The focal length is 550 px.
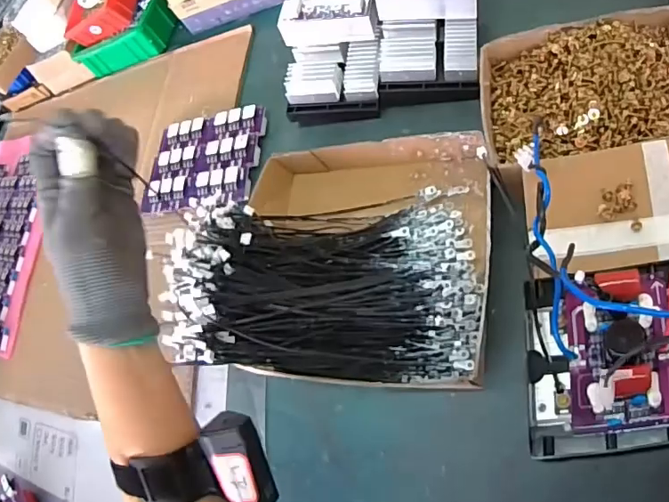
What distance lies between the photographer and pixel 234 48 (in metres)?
0.723

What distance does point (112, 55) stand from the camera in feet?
2.665

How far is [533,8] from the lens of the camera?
20.95 inches

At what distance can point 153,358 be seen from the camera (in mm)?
337

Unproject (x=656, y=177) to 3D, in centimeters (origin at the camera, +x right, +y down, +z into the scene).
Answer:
(23.8, -4.8, 35.6)

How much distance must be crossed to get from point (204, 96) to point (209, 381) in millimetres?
377

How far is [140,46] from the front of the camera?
2.567ft

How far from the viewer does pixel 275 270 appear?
19.99 inches

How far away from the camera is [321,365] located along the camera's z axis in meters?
0.463

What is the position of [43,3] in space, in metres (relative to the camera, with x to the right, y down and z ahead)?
(-0.529, -0.384, 0.786)

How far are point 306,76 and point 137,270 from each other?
0.326 m

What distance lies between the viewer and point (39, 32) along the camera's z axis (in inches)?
32.03

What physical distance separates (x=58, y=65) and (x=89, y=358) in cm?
74.0

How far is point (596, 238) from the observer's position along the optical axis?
1.195ft

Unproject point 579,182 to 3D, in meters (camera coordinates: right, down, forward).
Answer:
(0.184, -0.048, 0.382)
